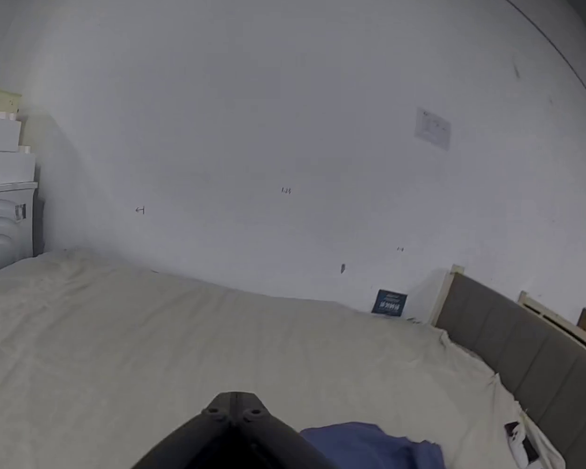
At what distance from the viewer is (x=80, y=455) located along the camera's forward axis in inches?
8.02

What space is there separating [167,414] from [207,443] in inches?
17.20

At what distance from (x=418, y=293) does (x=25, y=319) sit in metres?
1.638

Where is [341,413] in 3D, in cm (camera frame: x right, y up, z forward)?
(12.8, -38.7, 50.0)

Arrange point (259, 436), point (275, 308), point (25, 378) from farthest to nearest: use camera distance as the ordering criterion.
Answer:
point (275, 308)
point (25, 378)
point (259, 436)

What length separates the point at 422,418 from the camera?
0.520 meters

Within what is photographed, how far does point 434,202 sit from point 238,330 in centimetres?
111.9

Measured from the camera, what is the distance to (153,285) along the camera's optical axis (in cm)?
89.7

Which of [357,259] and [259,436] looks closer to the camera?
[259,436]

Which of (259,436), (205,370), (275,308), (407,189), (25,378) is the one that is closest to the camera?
(259,436)

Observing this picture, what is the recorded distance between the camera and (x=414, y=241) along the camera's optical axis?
1271mm

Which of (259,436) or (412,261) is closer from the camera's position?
(259,436)

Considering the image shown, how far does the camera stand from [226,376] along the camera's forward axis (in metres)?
0.521

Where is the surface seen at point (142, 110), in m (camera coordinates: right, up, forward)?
(-0.657, 0.610, 1.029)

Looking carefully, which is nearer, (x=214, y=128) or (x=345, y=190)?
(x=214, y=128)

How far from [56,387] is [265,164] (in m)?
1.074

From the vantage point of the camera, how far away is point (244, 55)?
41.59 inches

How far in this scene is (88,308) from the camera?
0.590 meters

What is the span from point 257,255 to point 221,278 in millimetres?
199

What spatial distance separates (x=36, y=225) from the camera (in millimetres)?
1004

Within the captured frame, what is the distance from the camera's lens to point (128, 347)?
500 millimetres

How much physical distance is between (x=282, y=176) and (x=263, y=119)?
10.67 inches

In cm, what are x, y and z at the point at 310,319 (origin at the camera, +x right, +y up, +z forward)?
(7.2, -31.8, 97.4)
